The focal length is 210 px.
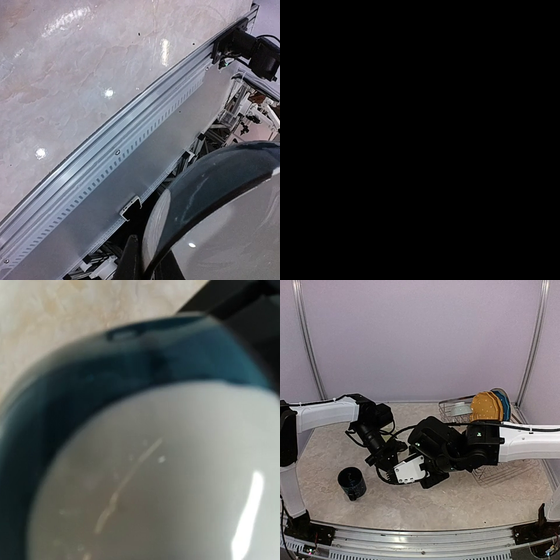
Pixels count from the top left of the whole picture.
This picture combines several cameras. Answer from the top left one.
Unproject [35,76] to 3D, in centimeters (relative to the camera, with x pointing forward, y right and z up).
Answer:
(15.1, -8.7, 5.2)

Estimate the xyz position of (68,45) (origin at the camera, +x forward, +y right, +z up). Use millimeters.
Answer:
(157, -62, 81)

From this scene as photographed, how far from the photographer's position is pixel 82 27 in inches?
6.12

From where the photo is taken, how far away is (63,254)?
45.9cm

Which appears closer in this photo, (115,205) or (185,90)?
(185,90)

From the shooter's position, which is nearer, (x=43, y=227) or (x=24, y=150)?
(x=24, y=150)

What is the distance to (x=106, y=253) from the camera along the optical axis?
817mm

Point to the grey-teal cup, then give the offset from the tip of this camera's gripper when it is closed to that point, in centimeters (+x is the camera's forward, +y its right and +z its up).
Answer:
[248,228], offset (2.1, 6.8, -0.8)

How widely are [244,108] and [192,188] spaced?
57.10 inches

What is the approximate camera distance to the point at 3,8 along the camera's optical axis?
0.095 meters

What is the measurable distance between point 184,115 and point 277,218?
0.431 m

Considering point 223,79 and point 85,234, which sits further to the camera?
point 223,79

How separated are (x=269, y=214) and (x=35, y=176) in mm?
238

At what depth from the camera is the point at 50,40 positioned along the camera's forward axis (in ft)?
0.461

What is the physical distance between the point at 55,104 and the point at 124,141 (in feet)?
0.578

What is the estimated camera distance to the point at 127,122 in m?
0.321

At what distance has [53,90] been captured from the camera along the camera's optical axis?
17.6cm

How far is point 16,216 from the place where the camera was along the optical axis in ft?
0.761
